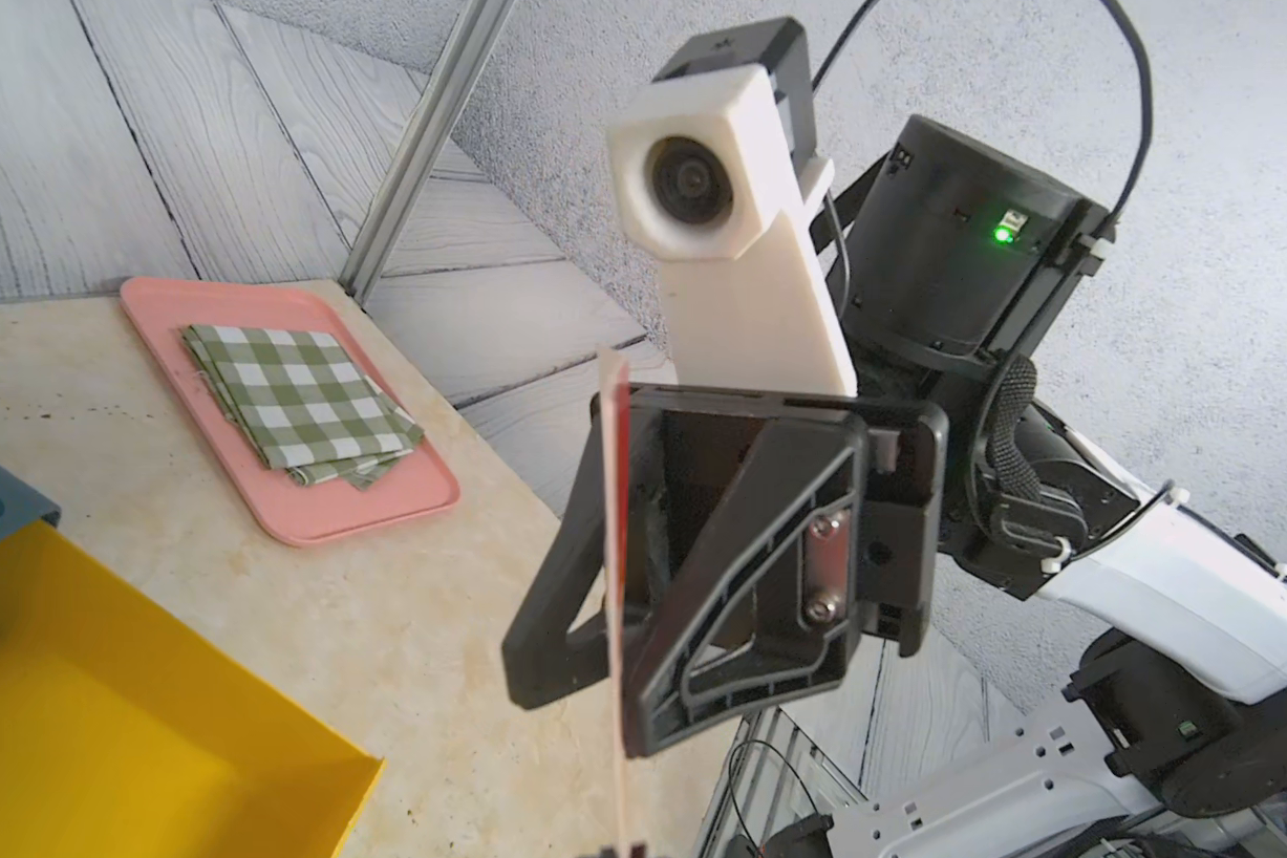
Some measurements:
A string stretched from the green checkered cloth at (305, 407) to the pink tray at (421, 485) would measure 13.0 centimetres.
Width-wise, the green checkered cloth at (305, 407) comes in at 19.6 centimetres.
